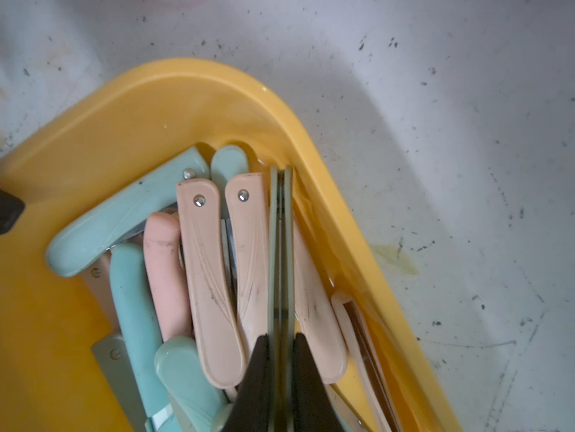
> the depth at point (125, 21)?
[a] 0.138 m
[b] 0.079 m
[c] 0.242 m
a
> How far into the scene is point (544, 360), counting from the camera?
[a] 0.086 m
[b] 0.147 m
b
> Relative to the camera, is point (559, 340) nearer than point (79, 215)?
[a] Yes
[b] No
b
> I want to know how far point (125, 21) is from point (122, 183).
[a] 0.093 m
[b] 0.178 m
a
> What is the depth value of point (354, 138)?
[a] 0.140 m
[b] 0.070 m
a
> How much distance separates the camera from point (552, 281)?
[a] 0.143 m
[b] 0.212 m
a
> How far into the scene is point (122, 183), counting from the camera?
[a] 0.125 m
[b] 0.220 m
a
